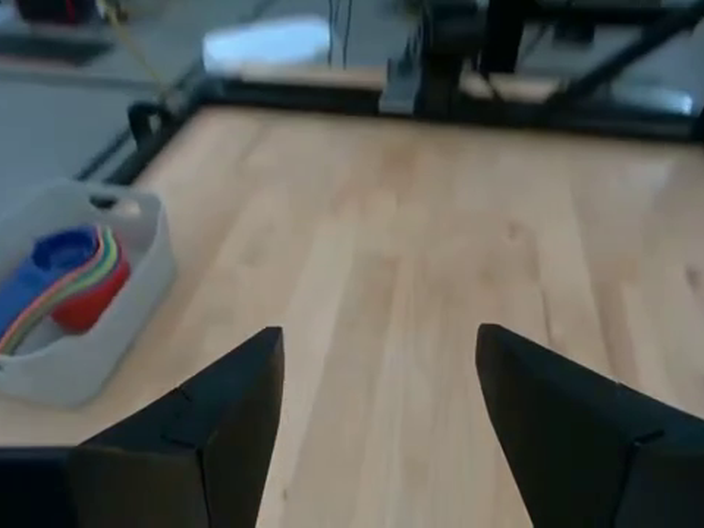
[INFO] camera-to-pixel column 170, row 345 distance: 41 cm
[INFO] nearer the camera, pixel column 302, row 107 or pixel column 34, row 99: pixel column 302, row 107
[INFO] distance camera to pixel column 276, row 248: 50 cm
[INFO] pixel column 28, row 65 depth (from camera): 260 cm
